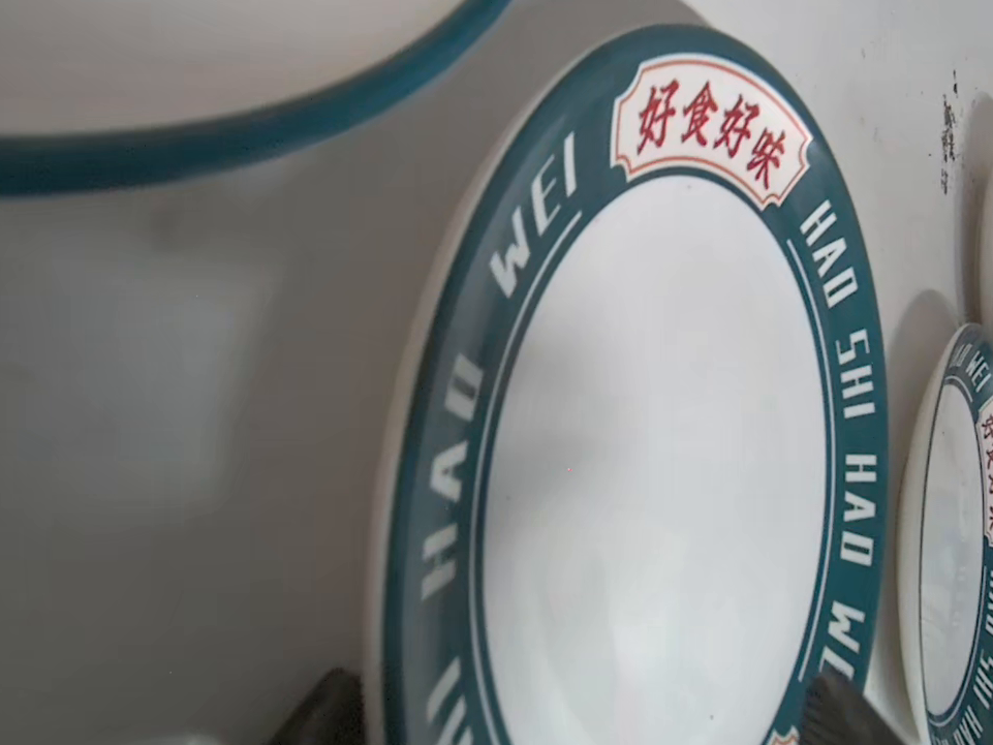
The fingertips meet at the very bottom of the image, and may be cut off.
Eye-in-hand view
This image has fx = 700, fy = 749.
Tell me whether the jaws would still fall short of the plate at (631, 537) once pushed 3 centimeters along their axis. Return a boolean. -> True
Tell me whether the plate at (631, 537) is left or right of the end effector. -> Right.
